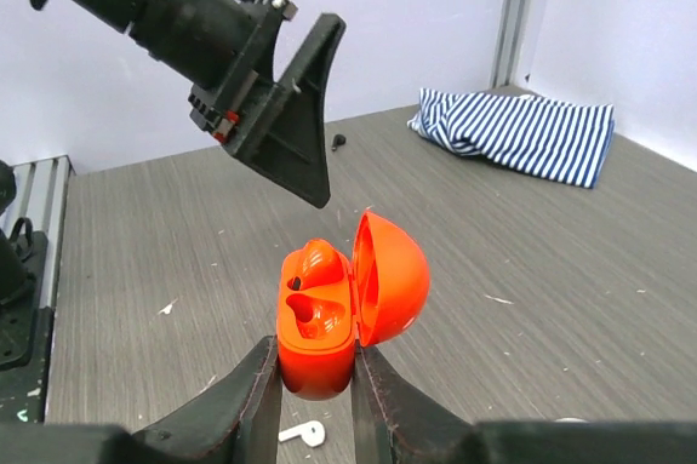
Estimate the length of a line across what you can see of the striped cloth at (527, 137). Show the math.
Physical size ≈ 25.4 cm
Edge pixels: (408, 123), (607, 147)
Size in the image = sqrt((607 - 408)^2 + (147 - 123)^2) = 200 px
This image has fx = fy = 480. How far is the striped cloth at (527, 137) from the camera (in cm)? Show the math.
Distance = focal length * physical size / size in the image = 480 * 25.4 / 200 = 61.0 cm
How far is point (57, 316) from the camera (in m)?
0.43
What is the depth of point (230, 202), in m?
0.56
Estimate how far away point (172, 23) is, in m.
0.26
